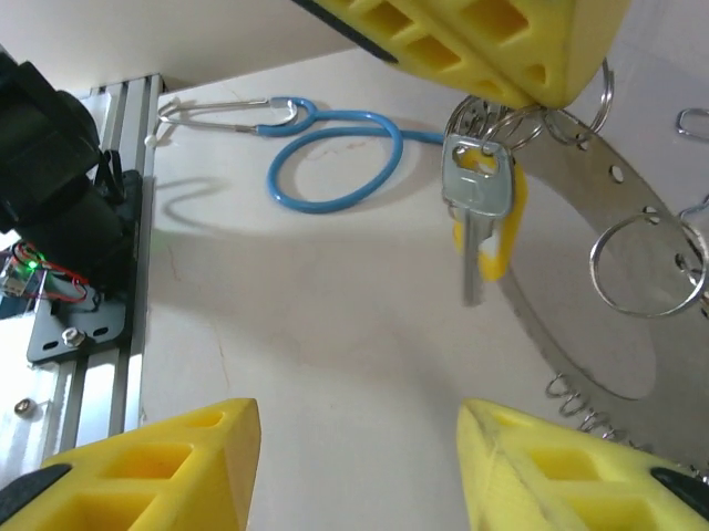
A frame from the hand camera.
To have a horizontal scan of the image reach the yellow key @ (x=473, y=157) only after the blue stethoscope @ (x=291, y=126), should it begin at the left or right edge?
left

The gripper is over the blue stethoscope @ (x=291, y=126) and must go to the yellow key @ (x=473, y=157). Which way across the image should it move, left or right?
right

